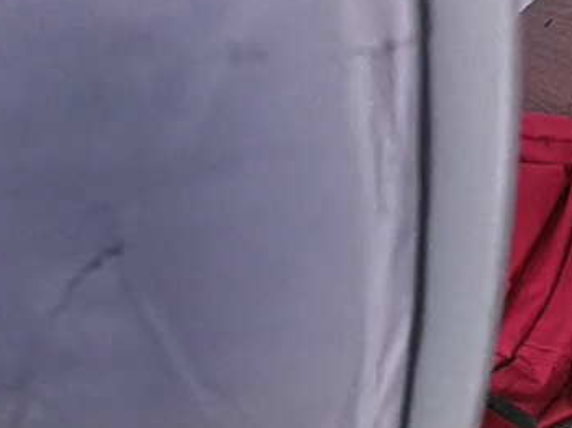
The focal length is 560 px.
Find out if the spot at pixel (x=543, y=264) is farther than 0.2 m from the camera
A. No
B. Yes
B.
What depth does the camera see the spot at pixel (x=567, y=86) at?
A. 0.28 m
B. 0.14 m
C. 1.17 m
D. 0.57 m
D.
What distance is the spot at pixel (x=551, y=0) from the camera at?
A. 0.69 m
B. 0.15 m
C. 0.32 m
A.
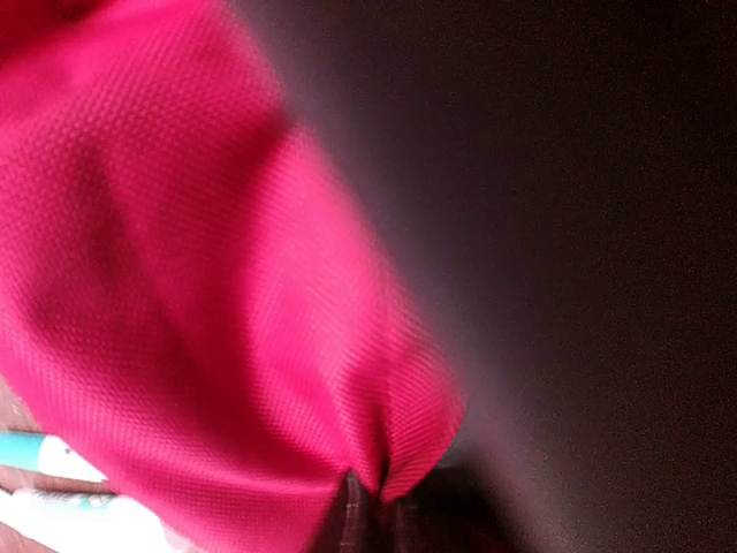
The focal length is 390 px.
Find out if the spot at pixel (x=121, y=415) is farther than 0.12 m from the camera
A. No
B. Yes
A.
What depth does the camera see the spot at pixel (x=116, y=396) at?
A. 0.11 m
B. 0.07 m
B.
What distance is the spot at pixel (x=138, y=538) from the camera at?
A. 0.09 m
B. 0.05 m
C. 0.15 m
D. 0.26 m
A.
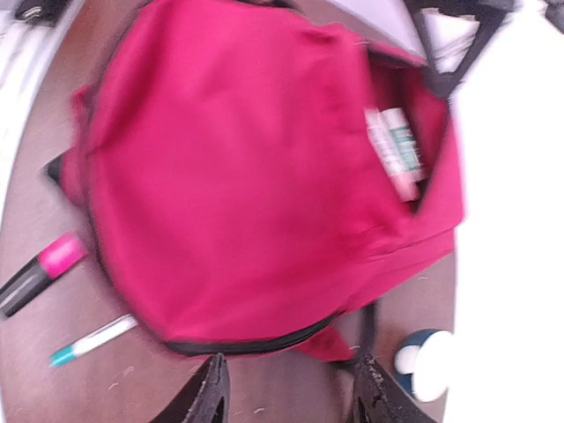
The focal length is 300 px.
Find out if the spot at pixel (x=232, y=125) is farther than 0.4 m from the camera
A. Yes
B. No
B.
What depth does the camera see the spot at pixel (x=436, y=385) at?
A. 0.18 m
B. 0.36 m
B.
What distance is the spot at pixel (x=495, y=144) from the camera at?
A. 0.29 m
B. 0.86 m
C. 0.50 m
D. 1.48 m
C.
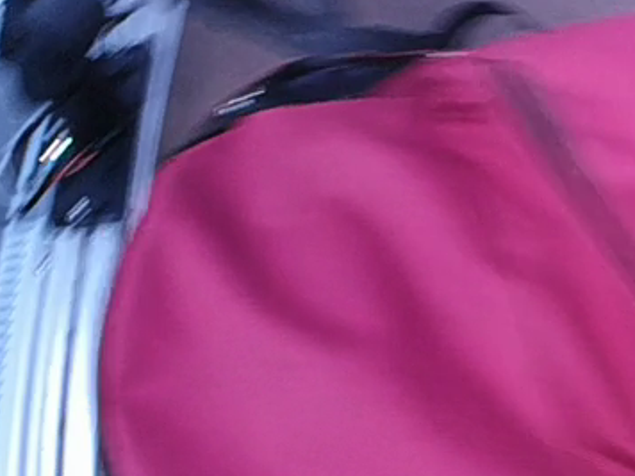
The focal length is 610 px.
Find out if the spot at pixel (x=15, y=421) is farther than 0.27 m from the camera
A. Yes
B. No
A.
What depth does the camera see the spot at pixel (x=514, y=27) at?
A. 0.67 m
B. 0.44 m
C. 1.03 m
B.
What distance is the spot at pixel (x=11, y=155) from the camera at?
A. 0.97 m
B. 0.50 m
B.
